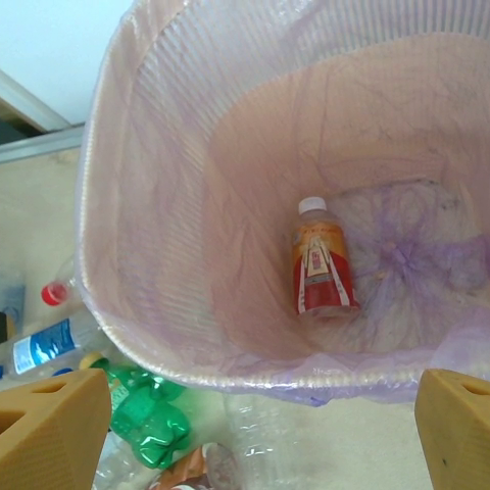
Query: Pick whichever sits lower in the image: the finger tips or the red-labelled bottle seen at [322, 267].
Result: the finger tips
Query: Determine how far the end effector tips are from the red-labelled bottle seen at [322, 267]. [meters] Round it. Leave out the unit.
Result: 0.30
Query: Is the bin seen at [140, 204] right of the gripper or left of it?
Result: left
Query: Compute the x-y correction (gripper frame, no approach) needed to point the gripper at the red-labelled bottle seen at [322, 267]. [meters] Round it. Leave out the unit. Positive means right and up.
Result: 0.06, -0.12
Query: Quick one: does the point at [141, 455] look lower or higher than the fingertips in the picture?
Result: lower
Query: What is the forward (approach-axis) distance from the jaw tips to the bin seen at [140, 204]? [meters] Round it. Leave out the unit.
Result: 0.14
